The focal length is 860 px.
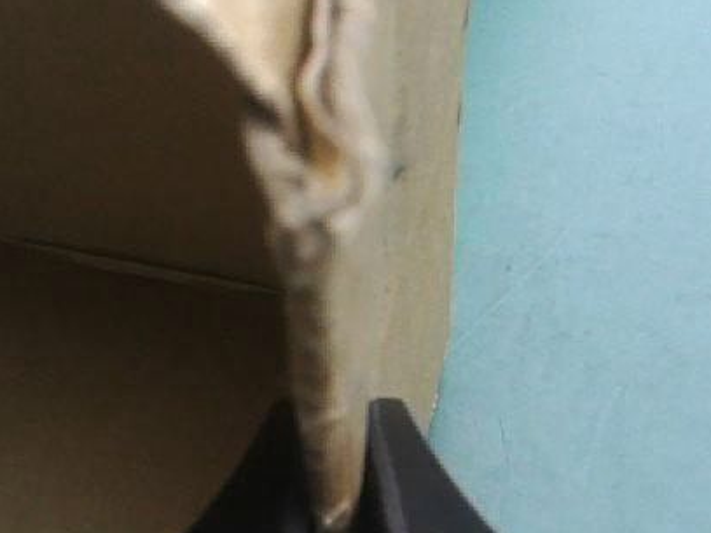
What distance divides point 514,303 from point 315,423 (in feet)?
0.604

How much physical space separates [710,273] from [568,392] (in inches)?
2.48

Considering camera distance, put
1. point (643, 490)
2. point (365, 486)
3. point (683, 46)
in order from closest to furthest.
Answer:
1. point (365, 486)
2. point (643, 490)
3. point (683, 46)

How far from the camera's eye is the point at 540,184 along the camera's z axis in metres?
0.295

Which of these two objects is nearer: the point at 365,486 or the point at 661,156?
the point at 365,486

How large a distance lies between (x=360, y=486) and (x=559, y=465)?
15.7 centimetres

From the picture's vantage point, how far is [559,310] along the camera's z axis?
0.881ft

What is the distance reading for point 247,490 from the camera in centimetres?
9.2

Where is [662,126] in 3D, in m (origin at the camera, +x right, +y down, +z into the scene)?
(0.108, -0.049, 0.306)

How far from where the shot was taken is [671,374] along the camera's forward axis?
10.09 inches

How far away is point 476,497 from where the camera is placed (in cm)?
23.8

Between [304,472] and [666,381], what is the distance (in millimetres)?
186

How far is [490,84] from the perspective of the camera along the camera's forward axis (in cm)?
31.9

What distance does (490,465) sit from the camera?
243mm

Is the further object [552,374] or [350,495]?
[552,374]

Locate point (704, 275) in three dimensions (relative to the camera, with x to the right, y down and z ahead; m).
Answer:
(0.109, 0.003, 0.274)

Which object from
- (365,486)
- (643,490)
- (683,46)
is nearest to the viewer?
(365,486)

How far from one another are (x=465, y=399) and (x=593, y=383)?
0.122 ft

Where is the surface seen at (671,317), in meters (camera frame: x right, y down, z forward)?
(0.096, 0.015, 0.266)

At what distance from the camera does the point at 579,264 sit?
277mm

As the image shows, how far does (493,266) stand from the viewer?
0.910 feet
